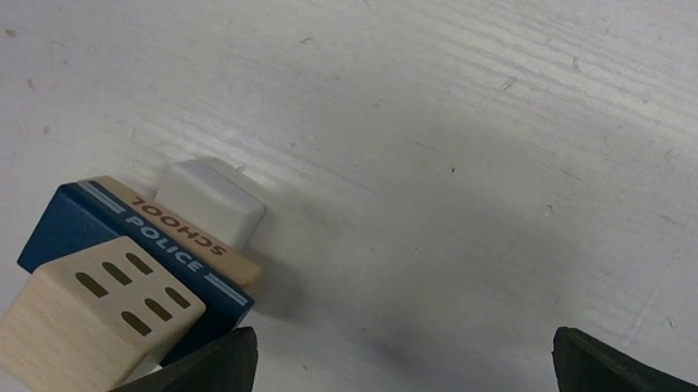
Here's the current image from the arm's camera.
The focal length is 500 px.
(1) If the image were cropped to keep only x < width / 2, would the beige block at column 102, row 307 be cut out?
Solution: no
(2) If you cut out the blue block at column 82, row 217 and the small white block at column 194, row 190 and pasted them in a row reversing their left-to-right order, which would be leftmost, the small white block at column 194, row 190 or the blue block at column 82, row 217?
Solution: the small white block
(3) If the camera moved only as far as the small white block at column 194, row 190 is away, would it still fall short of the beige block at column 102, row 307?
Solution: no
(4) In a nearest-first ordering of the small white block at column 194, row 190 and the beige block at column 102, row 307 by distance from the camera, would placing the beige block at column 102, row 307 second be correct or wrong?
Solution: wrong
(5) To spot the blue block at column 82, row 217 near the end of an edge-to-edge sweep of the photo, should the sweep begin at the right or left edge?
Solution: right
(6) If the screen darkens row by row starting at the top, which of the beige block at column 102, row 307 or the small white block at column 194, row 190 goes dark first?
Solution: the small white block
